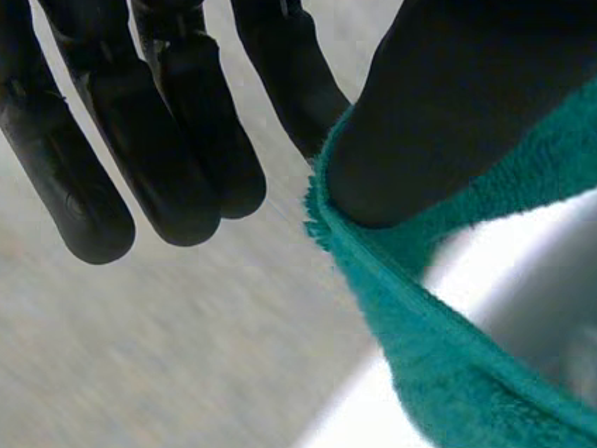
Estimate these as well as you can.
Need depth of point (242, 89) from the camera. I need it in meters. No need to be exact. about 0.67 m
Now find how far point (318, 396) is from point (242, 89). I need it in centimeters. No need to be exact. about 38 cm
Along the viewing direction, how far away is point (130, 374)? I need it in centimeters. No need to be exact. about 60 cm
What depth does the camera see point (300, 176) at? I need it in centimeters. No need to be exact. about 68 cm
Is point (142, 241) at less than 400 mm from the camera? no
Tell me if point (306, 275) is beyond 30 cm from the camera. yes
